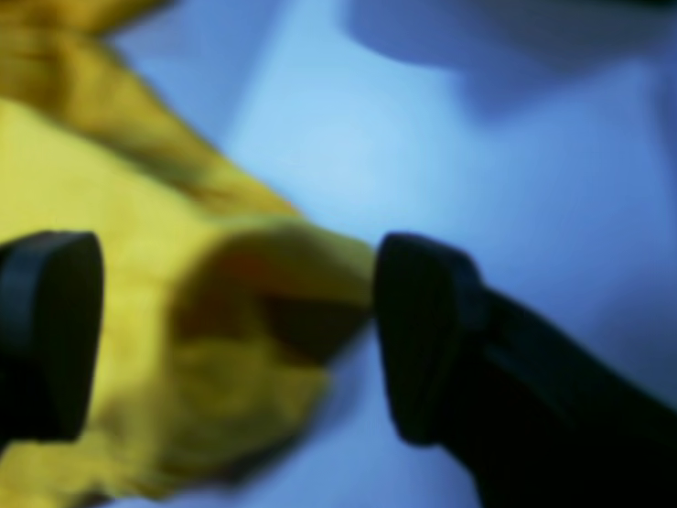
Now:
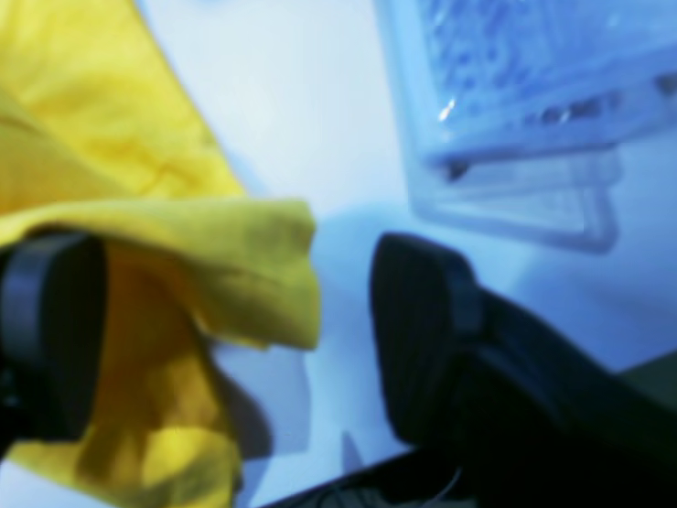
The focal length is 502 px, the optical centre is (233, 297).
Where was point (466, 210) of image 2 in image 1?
out of view
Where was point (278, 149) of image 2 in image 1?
[553, 268]
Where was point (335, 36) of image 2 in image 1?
[605, 166]
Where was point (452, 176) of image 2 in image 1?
out of view
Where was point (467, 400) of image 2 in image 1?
on the gripper
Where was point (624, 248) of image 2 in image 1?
out of view
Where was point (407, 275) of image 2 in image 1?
on the gripper
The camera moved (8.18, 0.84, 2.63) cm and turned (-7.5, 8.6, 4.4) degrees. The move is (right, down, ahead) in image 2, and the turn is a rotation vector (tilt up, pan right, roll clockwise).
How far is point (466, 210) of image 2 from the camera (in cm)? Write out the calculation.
In image 1: out of view, so can't triangulate
Estimated depth ≈ 19.0 cm
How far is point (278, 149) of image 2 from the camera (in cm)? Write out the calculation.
In image 1: (553, 268)
Lens distortion: small
Corrected for the turn = (553, 268) rotated by (7.5, -8.6, -4.4) degrees = (455, 186)
Shift in x = 455 − 278 = 177 px
Pixels from centre = 455 − 233 = 222 px
Depth = (focal length × move right − pixels from centre × move ahead) / shift = (502 × 8.18 − 222 × 2.63) / 177 = (4106.36 − 583.86) / 177 = 3522.5 / 177 = 19.9 cm
